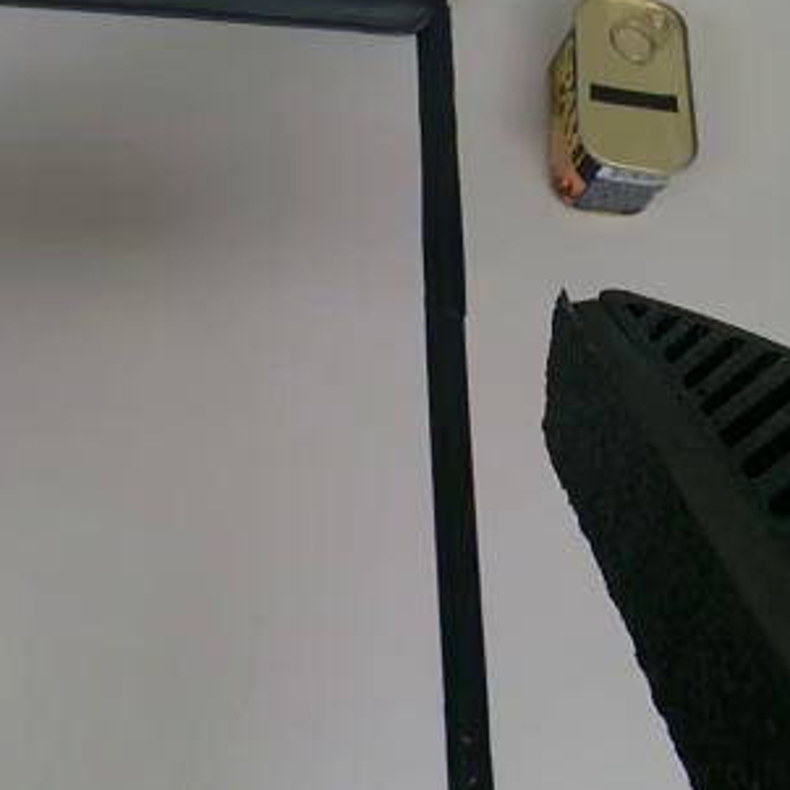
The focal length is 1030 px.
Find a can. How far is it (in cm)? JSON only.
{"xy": [621, 90], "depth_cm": 48.1}
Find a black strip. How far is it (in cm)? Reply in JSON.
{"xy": [440, 166], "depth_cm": 50.9}
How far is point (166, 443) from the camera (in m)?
0.439
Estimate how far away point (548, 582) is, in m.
0.425
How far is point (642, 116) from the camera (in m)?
0.474
